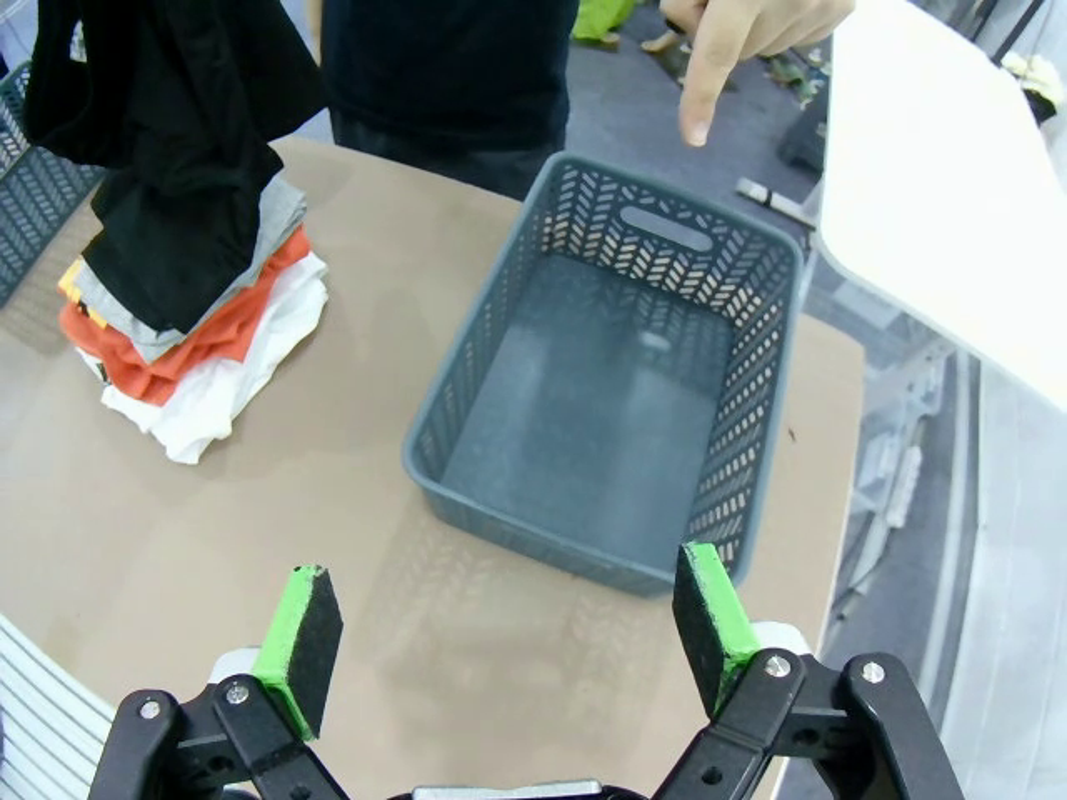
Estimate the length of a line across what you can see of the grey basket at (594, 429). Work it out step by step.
Real size ≈ 22.1 cm
Edge pixels: (466, 321), (774, 438)
Size in the image = √((774 - 466)² + (438 - 321)²) = 329 px
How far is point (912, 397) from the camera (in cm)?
155.2
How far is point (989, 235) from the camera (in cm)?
72.1
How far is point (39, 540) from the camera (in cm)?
40.7
